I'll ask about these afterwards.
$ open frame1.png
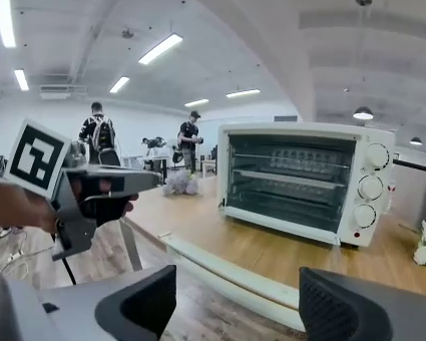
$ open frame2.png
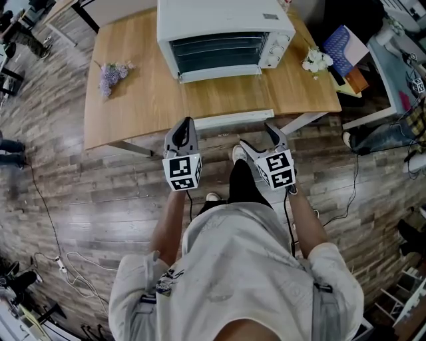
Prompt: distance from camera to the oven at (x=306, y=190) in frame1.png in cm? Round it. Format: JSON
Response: {"answer_cm": 33}

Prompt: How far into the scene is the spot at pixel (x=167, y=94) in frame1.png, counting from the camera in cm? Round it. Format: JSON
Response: {"answer_cm": 643}

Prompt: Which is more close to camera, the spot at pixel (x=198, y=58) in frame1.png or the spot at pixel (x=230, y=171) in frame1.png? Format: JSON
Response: {"answer": "spot at pixel (x=230, y=171) in frame1.png"}

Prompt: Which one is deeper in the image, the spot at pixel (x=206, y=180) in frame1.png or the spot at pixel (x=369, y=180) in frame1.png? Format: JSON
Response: {"answer": "spot at pixel (x=206, y=180) in frame1.png"}

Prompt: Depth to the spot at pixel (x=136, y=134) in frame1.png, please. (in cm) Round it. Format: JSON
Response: {"answer_cm": 581}

